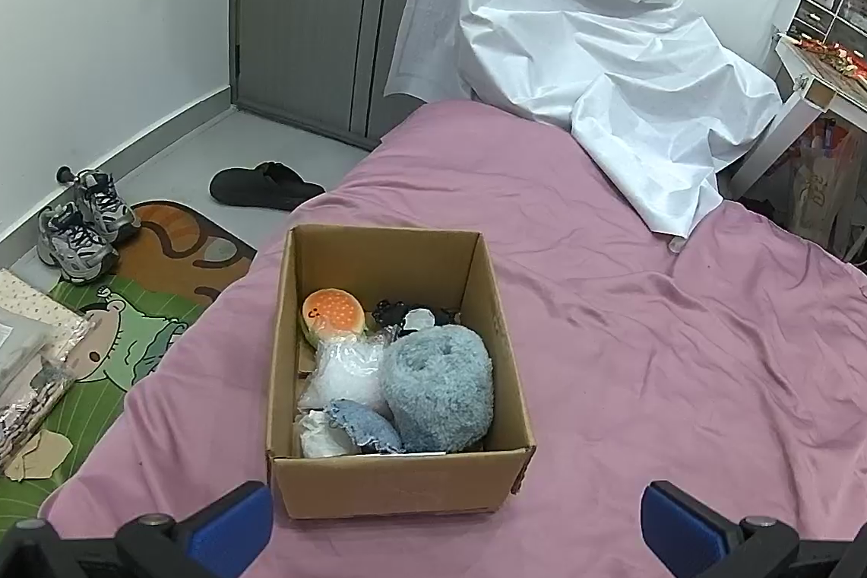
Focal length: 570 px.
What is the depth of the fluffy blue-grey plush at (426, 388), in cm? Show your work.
Actual size ~ 7.4 cm
Opposite edges: (382, 390), (492, 386)
Apparent size = sqrt((492 - 382)**2 + (390 - 386)**2) = 110 px
Distance = focal length * actual size / apparent size = 570 * 7.4 / 110 = 38.3 cm
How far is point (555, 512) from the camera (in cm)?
39.8
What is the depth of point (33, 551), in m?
0.07
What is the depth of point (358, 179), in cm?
61.8
